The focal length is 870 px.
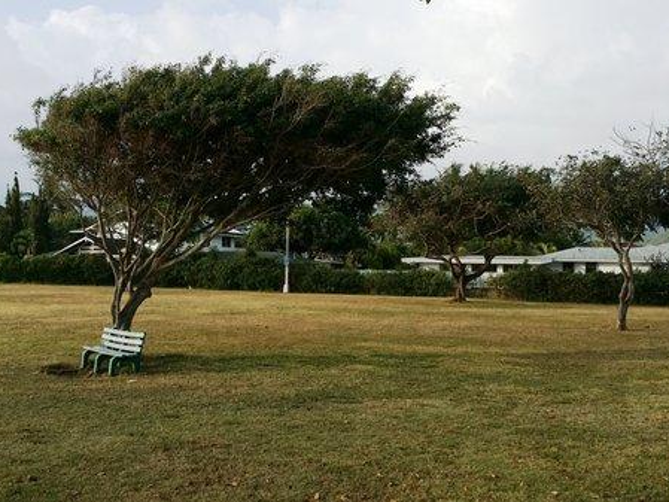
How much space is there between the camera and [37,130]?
15.2m

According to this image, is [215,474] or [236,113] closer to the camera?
[215,474]

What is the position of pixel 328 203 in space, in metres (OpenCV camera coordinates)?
(-0.13, -1.04, 18.93)

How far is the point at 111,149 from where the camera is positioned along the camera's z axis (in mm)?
14474

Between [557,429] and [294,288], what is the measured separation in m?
44.0

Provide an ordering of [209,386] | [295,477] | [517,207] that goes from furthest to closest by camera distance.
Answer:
[517,207]
[209,386]
[295,477]

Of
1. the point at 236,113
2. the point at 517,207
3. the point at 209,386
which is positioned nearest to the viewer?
the point at 209,386

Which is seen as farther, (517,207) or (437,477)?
(517,207)

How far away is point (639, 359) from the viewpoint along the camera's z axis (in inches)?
643

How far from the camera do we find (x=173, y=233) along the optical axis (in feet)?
54.2

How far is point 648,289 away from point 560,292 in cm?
418

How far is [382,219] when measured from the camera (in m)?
41.1

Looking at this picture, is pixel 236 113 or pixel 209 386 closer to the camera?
pixel 209 386

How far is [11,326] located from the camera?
21.6 meters

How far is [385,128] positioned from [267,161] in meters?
2.19

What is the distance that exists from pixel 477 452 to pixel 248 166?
8802mm

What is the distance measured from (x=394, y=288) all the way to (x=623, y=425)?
131ft

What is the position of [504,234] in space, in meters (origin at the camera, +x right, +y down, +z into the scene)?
(8.43, -0.82, 43.63)

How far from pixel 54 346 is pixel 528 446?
11.5 m

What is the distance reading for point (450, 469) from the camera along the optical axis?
7232 millimetres

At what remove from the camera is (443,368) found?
569 inches

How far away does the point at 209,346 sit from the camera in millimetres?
17795

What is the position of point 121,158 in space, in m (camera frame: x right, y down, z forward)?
(-3.61, -1.57, 14.61)
